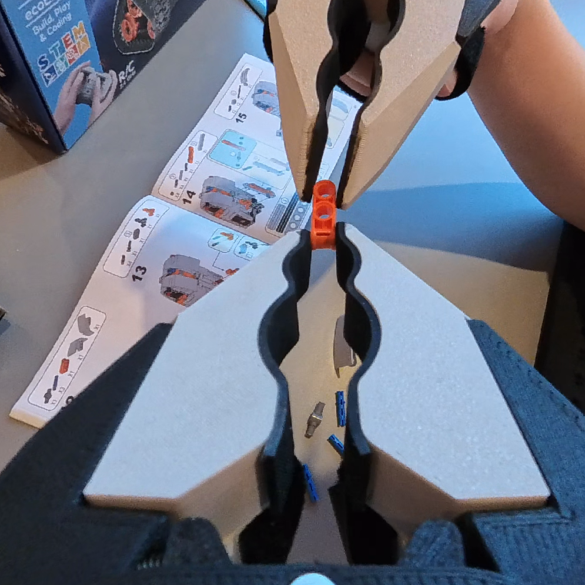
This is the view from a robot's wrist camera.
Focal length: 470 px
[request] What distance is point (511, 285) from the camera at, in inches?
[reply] approx. 15.7 inches
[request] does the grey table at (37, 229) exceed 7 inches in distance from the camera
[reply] yep
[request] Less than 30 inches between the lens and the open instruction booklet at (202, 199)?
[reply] yep
